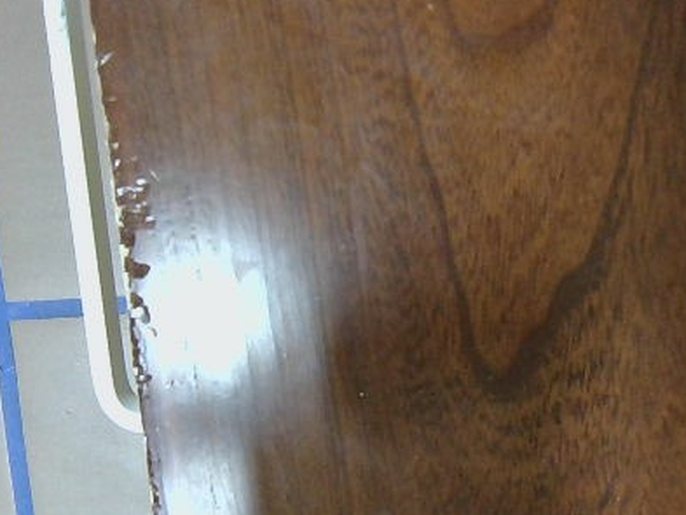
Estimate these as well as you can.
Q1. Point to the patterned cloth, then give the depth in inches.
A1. No patterned cloth visible

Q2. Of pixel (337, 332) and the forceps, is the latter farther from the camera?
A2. Forceps not found

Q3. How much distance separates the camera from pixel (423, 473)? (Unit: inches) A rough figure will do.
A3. 9

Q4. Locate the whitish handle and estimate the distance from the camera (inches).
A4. (82, 191), 13 in

